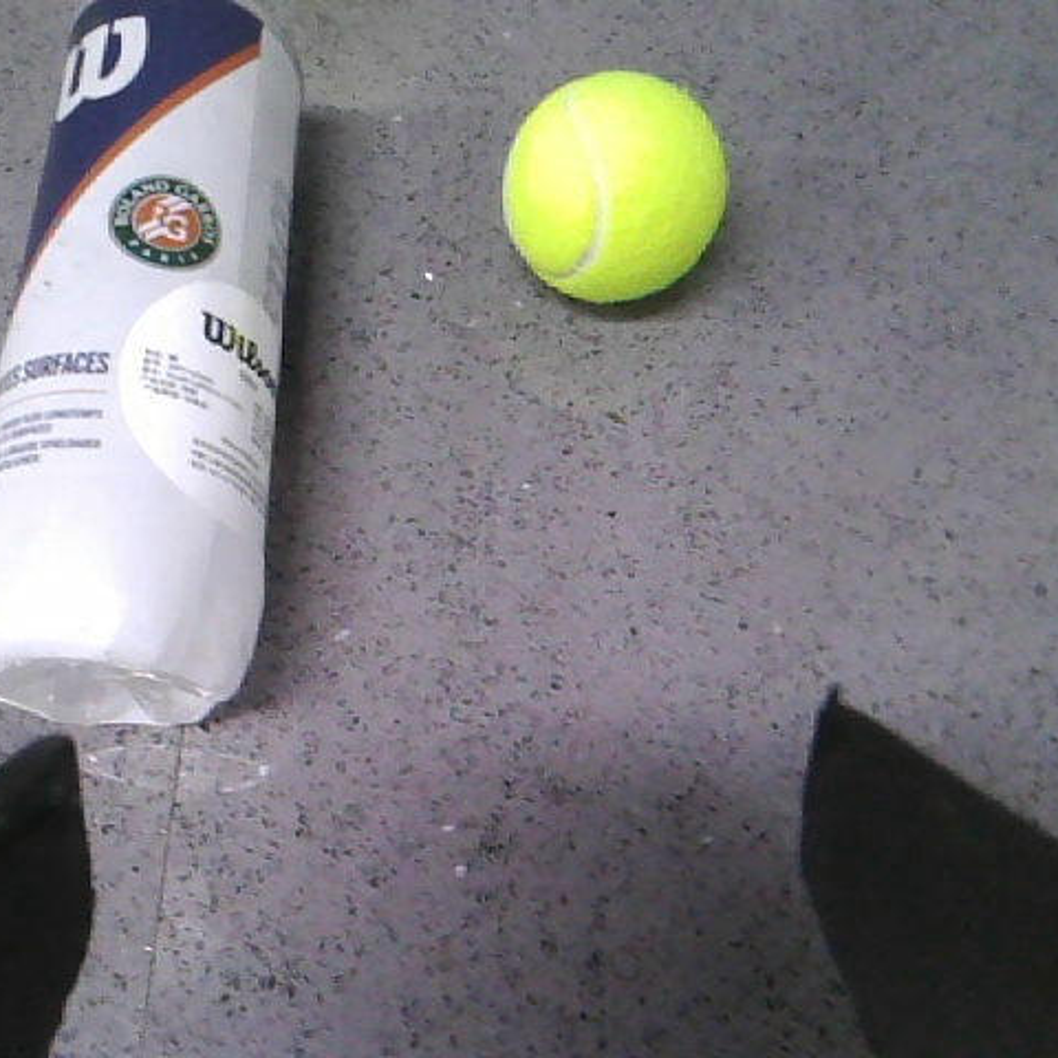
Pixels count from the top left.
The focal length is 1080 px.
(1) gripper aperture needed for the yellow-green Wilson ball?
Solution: 6.6 cm.
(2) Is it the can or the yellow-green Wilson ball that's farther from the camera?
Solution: The yellow-green Wilson ball.
